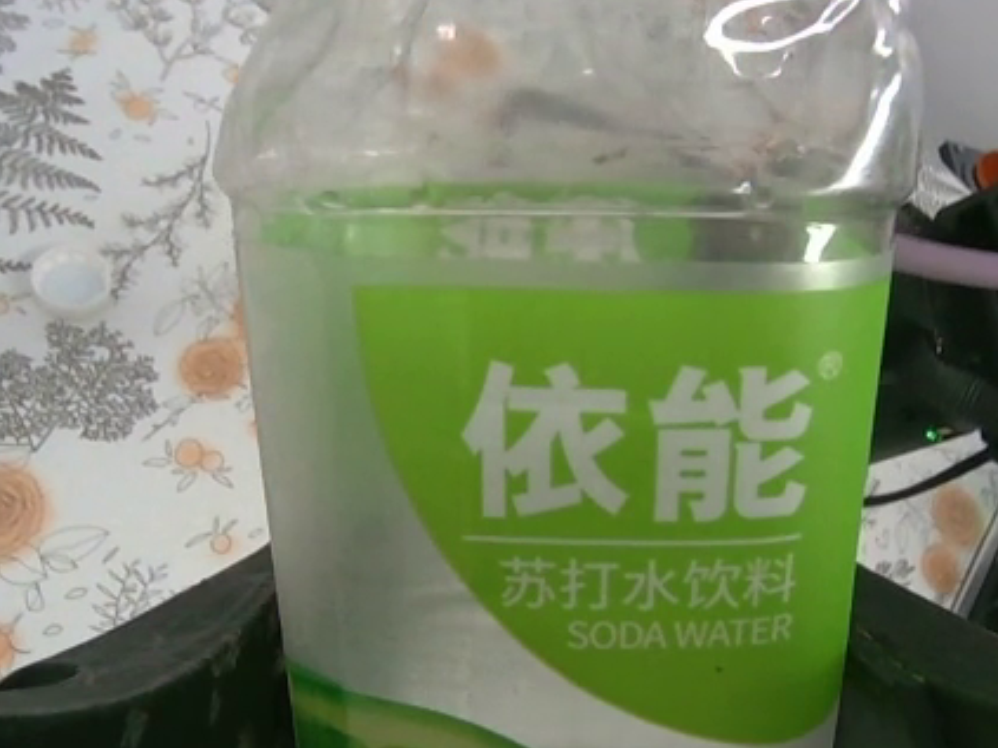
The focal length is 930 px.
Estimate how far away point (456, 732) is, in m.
0.08
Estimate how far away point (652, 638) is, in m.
0.07
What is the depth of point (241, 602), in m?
0.09
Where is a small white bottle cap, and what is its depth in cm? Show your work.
Pixel: (71, 274)
Endpoints: (70, 248), (70, 317)
Apparent size = 317 - 248 = 69 px
Actual size ≈ 3.1 cm
Distance from the camera = focal length × actual size / apparent size = 930 × 3.1 / 69 = 41.8 cm
